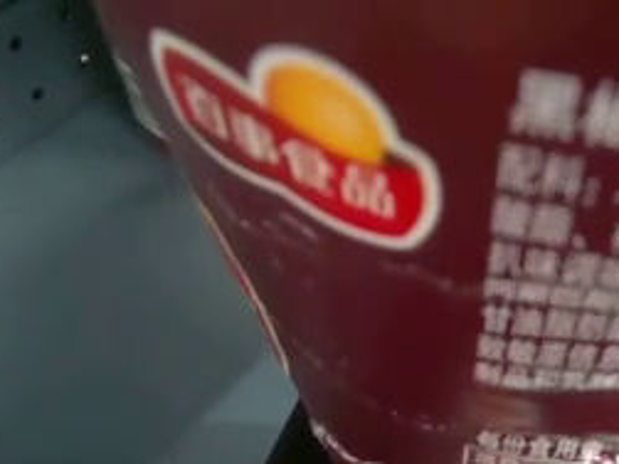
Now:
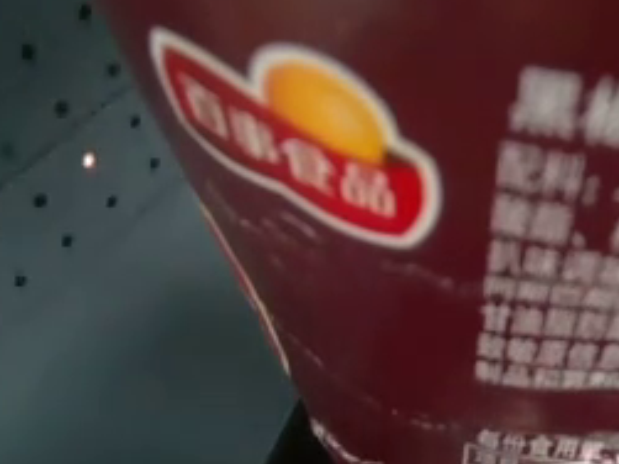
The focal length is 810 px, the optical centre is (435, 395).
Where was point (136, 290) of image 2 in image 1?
[9, 216]
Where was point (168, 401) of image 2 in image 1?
[33, 322]
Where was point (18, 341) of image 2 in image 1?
out of view
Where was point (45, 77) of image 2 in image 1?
out of view
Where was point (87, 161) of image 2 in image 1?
out of view
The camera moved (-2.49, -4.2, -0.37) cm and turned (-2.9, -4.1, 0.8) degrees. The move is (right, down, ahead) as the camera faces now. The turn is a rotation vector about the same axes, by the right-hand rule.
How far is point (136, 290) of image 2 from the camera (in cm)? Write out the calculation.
Match in image 1: (9, 216)
Lens distortion: small
Corrected for the turn = (9, 216) rotated by (2.9, 4.1, -0.8) degrees = (73, 185)
Shift in y = 185 - 290 = -105 px
Pixels from centre = 185 - 395 = -210 px
Depth = (focal length × move down - pixels from centre × move ahead) / shift = (810 × (-4.2) - (-210) × (-0.37)) / (-105) = (-3402 - 77.7) / (-105) = -3479.7 / (-105) = 33.1 cm
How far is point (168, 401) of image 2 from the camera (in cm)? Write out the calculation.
Match in image 1: (33, 322)
Lens distortion: small
Corrected for the turn = (33, 322) rotated by (2.9, 4.1, -0.8) degrees = (100, 289)
Shift in y = 289 - 401 = -112 px
Pixels from centre = 289 - 395 = -106 px
Depth = (focal length × move down - pixels from centre × move ahead) / shift = (810 × (-4.2) - (-106) × (-0.37)) / (-112) = (-3402 - 39.22) / (-112) = -3441.22 / (-112) = 30.7 cm
